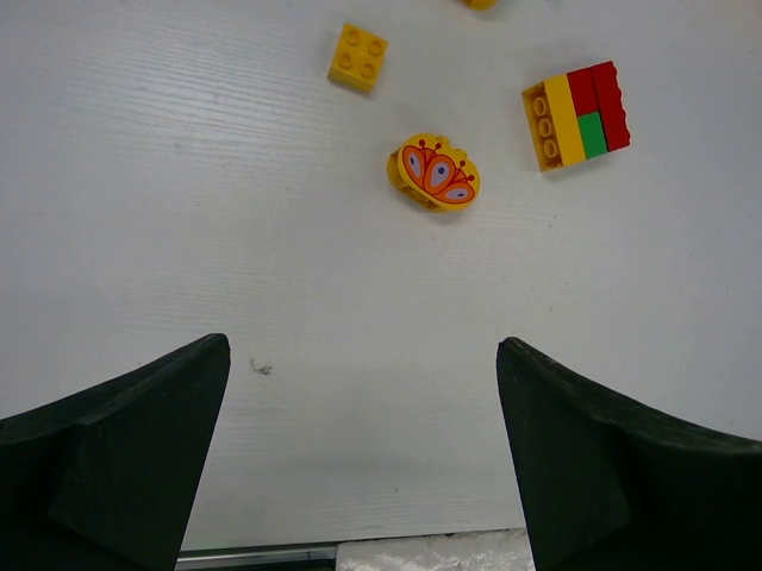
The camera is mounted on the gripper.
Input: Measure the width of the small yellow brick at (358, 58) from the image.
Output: Roughly 3 cm
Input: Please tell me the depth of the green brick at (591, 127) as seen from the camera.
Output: Roughly 34 cm
